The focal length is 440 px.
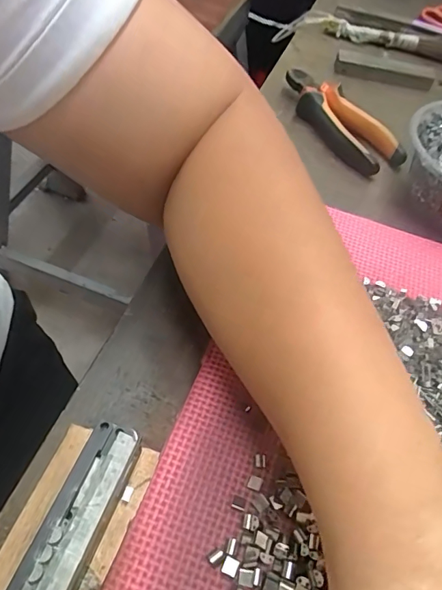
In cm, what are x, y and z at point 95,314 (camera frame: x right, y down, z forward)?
(-28.3, 4.6, 99.5)

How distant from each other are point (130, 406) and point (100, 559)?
7.5 centimetres

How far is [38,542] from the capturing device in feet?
0.564

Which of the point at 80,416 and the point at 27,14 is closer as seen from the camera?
the point at 27,14

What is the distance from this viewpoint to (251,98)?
0.230m

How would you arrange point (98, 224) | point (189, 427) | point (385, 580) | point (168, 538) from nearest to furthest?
point (385, 580)
point (168, 538)
point (189, 427)
point (98, 224)

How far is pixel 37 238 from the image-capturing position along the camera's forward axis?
48.16 inches

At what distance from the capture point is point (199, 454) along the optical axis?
0.711ft

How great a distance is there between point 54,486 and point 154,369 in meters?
0.079

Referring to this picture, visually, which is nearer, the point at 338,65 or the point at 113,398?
the point at 113,398

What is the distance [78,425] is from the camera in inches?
9.10

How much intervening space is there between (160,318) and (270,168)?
4.62 inches

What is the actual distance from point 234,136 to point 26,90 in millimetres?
93

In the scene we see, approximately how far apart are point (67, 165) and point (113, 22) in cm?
8.9

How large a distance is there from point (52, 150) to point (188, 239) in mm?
93

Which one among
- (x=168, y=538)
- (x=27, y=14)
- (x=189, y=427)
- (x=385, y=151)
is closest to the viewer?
(x=27, y=14)

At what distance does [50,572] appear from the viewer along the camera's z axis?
166 millimetres

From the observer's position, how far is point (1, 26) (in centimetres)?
16.4

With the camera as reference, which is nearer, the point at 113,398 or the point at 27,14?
the point at 27,14

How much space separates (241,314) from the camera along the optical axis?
193mm

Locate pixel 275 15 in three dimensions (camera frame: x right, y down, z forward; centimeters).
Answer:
(11.0, -56.4, 90.9)

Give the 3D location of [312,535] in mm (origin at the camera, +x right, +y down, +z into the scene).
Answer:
(41, 109, 195)

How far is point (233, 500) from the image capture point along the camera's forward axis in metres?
0.205
